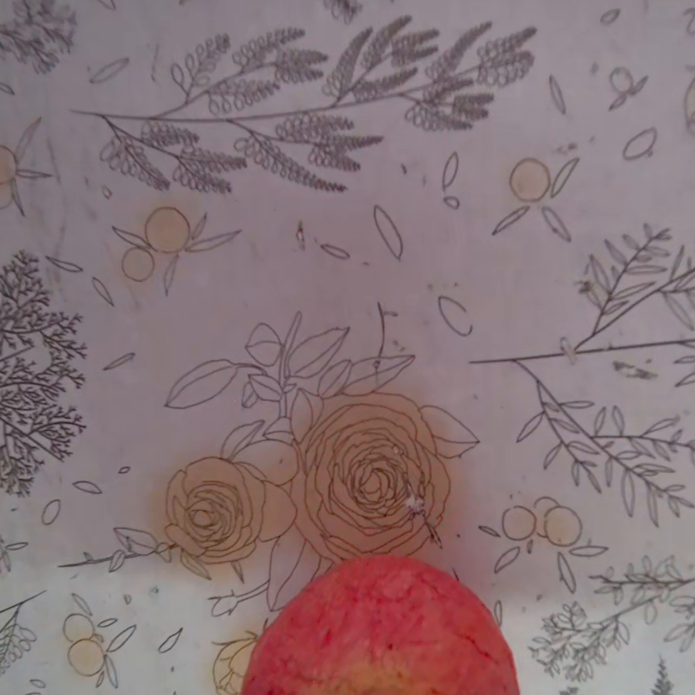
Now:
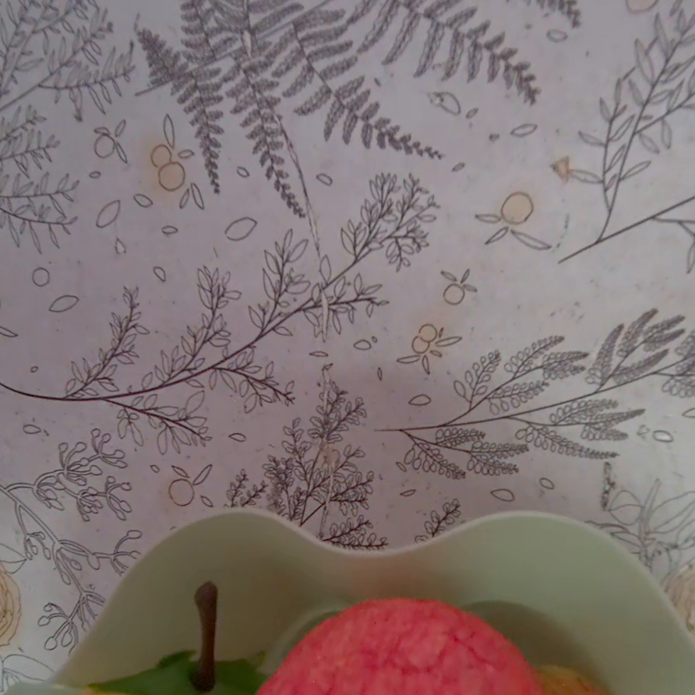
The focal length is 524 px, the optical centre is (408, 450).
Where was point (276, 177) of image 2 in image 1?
out of view
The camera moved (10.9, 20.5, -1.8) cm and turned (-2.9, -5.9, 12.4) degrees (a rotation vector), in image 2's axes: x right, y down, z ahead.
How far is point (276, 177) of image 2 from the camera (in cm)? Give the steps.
In image 1: out of view, so can't triangulate
Depth ≈ 15.9 cm
